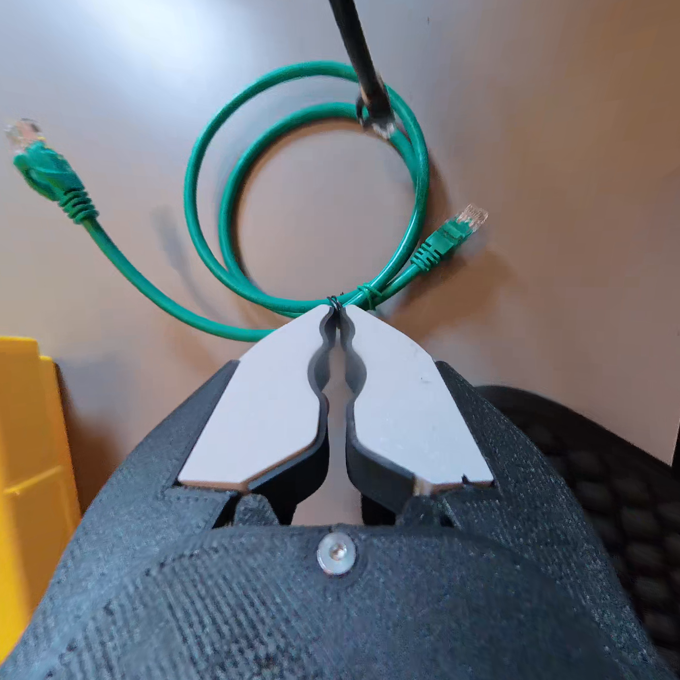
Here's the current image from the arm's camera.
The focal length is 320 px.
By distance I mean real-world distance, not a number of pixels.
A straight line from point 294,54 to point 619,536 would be 28.2 centimeters long.
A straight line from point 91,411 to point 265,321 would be 11.0 centimeters long.
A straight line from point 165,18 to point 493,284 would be 22.7 centimeters long.
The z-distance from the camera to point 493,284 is 16.6 centimeters.
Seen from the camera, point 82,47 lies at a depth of 17.4 centimeters.
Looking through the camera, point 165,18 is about 17.1 centimeters away.
